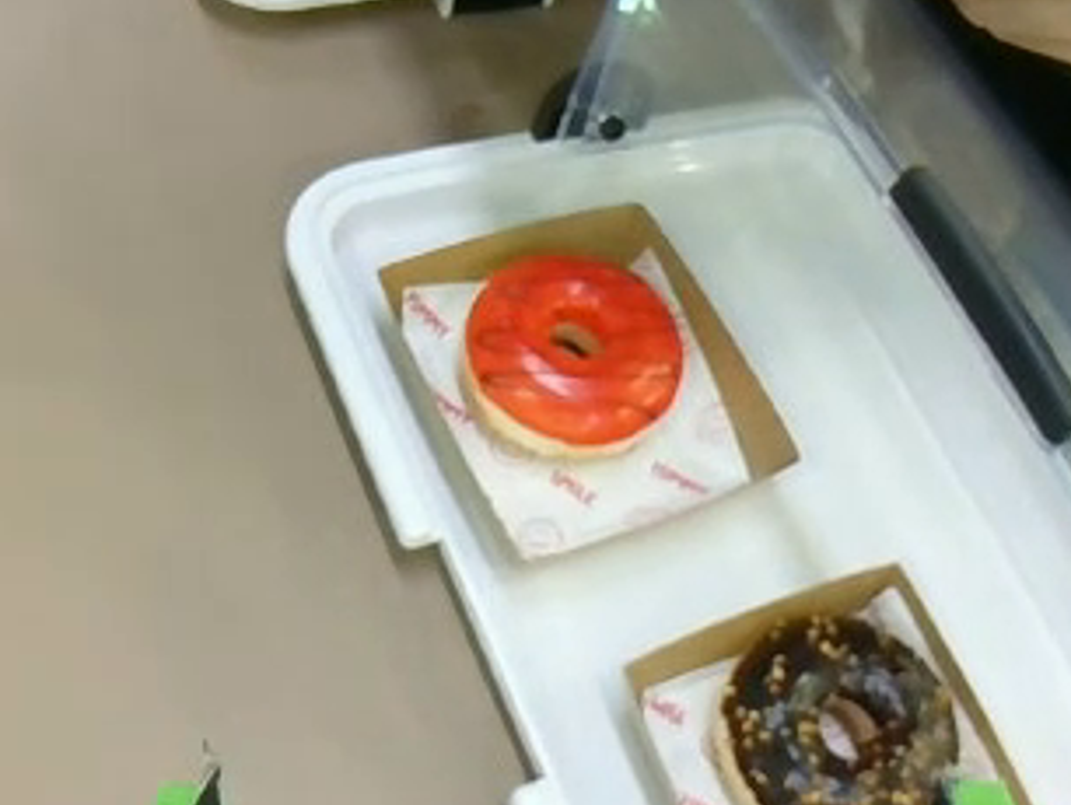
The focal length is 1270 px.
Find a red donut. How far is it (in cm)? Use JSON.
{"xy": [568, 341], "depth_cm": 50.9}
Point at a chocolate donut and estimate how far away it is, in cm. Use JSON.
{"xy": [834, 729], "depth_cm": 44.9}
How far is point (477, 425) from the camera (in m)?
0.498
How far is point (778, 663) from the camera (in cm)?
45.8
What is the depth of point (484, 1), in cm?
63.6
